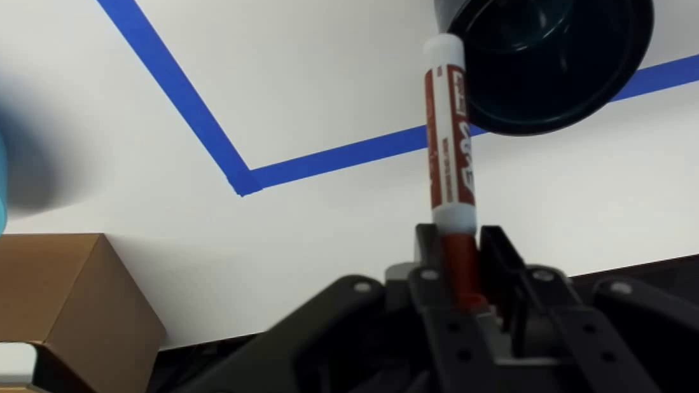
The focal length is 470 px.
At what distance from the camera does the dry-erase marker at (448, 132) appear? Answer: I'd say 190mm.
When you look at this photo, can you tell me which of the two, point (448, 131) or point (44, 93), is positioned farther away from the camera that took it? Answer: It would be point (44, 93).
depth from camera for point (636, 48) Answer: 231mm or so.
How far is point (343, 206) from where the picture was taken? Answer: Estimated at 452mm.
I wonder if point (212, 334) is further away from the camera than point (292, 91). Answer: yes
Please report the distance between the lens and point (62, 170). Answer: The depth is 425mm.
